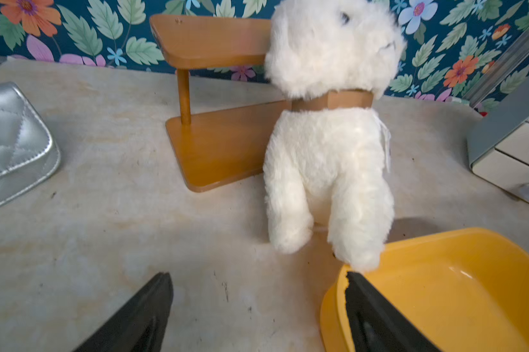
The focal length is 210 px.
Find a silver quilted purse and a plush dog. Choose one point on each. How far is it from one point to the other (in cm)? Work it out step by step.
Silver quilted purse: at (12, 155), depth ≈ 20.4 cm
Plush dog: at (339, 44), depth ≈ 16.4 cm
Difference across the image ≈ 30.8 cm
Depth difference = 20.4 − 16.4 = 4.0 cm
Straight-line distance = √(difference across the image² + depth difference²) = √(30.8² + 4.0²) = 31.1 cm
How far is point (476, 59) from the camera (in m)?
0.588
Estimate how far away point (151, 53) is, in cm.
43.5
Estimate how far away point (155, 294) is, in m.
0.078
